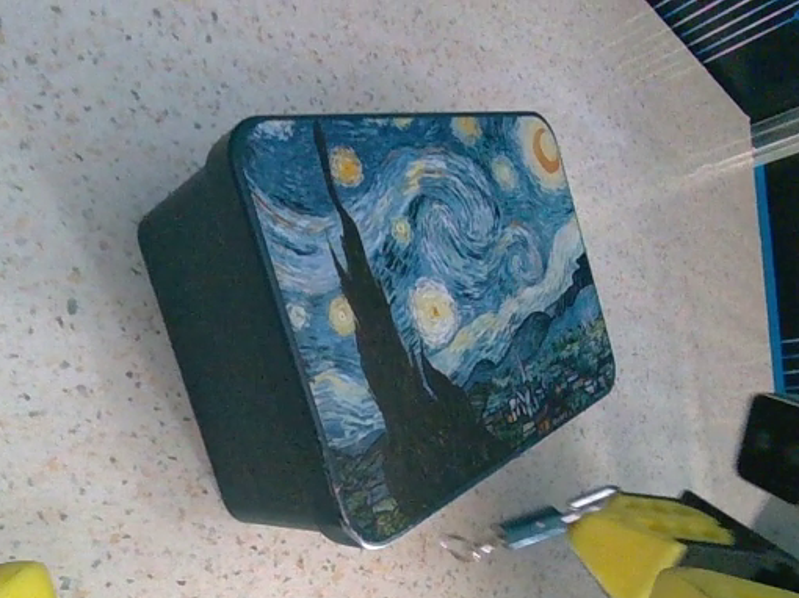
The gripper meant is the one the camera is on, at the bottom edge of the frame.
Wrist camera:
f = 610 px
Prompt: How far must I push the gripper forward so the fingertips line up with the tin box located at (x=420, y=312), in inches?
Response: approximately 4.8 in

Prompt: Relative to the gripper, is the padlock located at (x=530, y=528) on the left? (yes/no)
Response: no

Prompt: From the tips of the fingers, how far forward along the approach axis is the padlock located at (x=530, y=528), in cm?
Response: approximately 20.3 cm

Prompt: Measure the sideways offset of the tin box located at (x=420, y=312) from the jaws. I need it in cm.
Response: right by 2.2 cm

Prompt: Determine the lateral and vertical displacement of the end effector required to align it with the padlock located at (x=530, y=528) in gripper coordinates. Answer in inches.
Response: right by 4.0 in, down by 6.4 in

